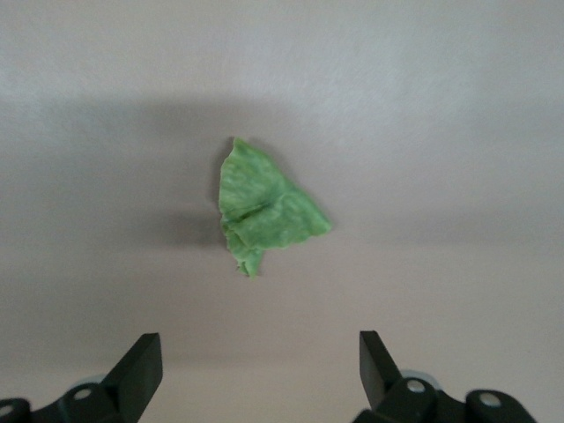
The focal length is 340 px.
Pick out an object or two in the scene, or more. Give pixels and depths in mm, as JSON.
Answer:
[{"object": "lettuce", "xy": [264, 207], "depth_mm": 299}]

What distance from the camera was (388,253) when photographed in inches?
13.13

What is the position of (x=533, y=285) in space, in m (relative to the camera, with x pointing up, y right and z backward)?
(-0.075, 0.258, -0.350)

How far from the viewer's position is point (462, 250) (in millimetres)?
335

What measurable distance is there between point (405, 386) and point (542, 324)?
36.1 cm

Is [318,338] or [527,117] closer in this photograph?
[527,117]

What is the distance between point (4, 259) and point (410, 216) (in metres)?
0.39

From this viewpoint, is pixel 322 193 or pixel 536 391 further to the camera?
pixel 536 391

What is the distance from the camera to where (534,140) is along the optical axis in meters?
0.30

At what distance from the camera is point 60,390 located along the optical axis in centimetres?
37.0

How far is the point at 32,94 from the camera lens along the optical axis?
279 mm

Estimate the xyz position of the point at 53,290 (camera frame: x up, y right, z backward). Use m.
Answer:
(-0.076, -0.228, -0.333)

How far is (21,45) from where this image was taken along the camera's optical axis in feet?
0.88

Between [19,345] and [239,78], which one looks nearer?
[239,78]

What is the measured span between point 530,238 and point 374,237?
0.511 ft

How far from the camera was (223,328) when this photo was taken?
35.2cm

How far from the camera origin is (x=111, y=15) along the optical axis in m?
0.26

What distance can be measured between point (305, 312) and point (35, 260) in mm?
267
